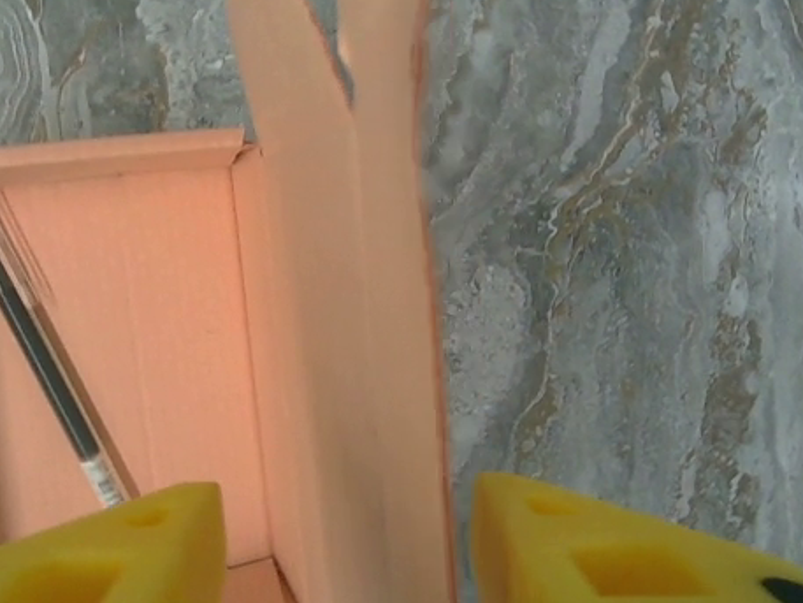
Tell me how much farther the gripper must advance to line up with the box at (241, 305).
(A) 14 centimeters
(B) 23 centimeters
A
Sighting down the gripper, is the box within 2.7 centimeters of that line?
(A) No
(B) Yes
A
